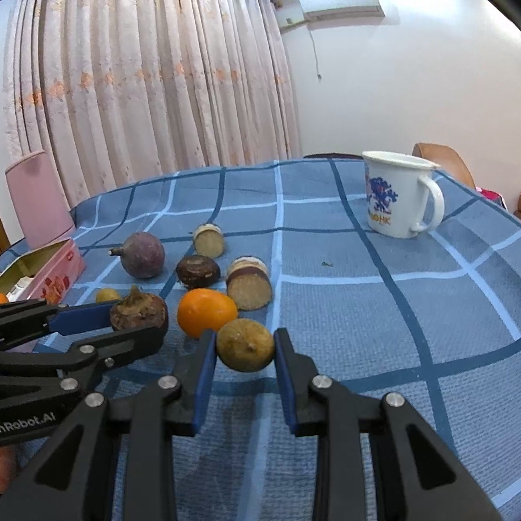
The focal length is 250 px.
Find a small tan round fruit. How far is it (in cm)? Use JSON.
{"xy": [244, 344], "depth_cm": 10.4}
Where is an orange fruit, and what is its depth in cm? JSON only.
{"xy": [202, 308], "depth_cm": 15.7}
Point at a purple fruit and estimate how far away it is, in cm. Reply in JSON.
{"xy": [142, 254], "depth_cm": 22.5}
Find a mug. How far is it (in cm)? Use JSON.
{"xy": [400, 183], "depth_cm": 21.4}
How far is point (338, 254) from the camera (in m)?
0.237
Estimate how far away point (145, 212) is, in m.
0.439
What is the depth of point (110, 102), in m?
0.894
